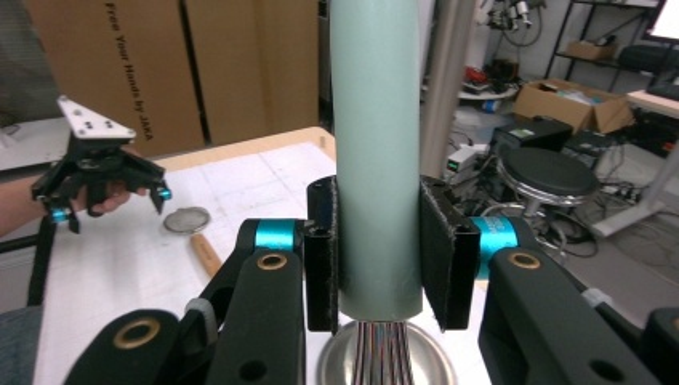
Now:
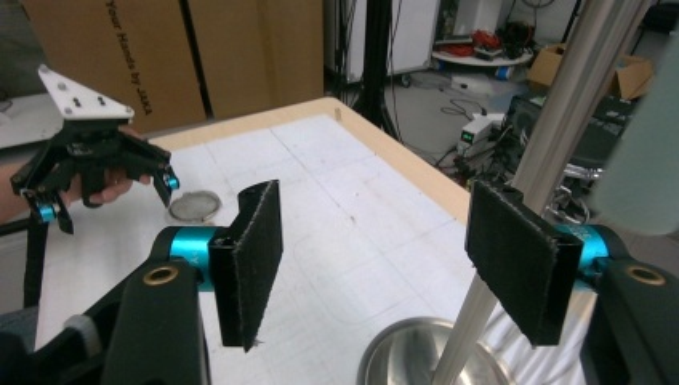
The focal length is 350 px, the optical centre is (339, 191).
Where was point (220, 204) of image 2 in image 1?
[209, 218]
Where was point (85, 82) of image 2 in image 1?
[94, 108]
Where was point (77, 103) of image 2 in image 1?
[89, 126]
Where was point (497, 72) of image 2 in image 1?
[484, 106]
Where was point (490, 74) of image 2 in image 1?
[478, 107]
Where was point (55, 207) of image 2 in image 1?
[66, 211]
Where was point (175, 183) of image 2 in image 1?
[167, 194]
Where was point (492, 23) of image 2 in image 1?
[479, 60]
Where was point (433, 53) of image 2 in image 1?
[422, 87]
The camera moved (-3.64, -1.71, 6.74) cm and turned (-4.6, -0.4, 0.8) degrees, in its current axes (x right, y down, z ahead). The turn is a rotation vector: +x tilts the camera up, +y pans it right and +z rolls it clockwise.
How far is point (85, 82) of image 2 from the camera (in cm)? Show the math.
In image 1: (94, 108)
Lens distortion: small
Without the rotation = (94, 108) rotated by (4.6, 0.4, -0.8) degrees = (91, 82)
Parallax in x = 91 - 85 = 6 px, too small to triangulate
Depth ≈ 169.4 cm
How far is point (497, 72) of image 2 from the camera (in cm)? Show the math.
In image 1: (484, 106)
Lens distortion: small
Without the rotation = (484, 106) rotated by (4.6, 0.4, -0.8) degrees = (489, 73)
Parallax in x = 489 - 497 = -8 px, too small to triangulate
Depth ≈ 272.4 cm
